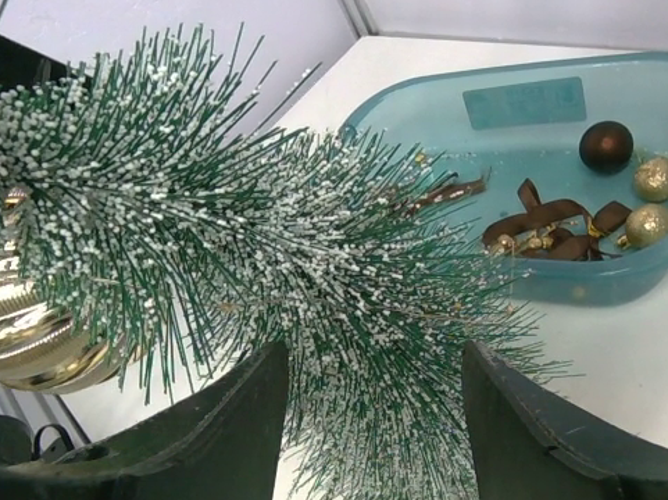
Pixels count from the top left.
Input: Suppose two grippers wait at opposite side edges of the image. Which one, right or left, has the shorter reach to the dark brown ball at x=607, y=143?
Output: right
Input: Would a gripper entering from the left border of the photo reach the gold ball at x=650, y=222 sooner than one entering from the right border?
Output: no
Input: Laying a cloth over one half of the frame, right or left, which half leaves the gold ball at x=650, y=222 covered?
Output: right
